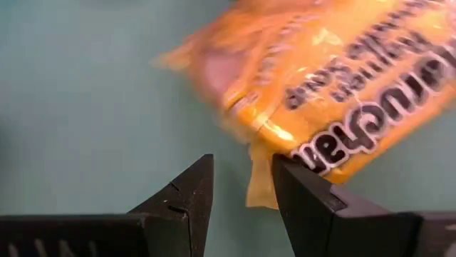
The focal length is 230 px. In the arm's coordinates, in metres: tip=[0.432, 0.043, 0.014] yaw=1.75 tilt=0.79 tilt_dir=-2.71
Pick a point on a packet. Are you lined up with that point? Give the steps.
Packet: pixel (260, 187)
Spot straight below the gripper: (250, 167)
Offset right in the image ≈ 0.004 m
Offset up in the image ≈ -0.009 m
Image right, in the arm's axes = (cos(yaw), sin(yaw)) = (cos(1.75), sin(1.75)) = (-0.178, 0.984)
Image up, in the arm's axes = (-sin(yaw), cos(yaw)) = (-0.984, -0.178)
Move = offset right × image right + offset up × image up = 0.004 × (-0.178, 0.984) + (-0.009) × (-0.984, -0.178) = (0.008, 0.006) m
Goal = tip + move = (0.432, 0.043) + (0.008, 0.006) = (0.440, 0.049) m
Length of the move = √(0.008² + 0.006²) = 0.010 m
Lined up (within 0.02 m)? 0.010 < 0.02, so yes
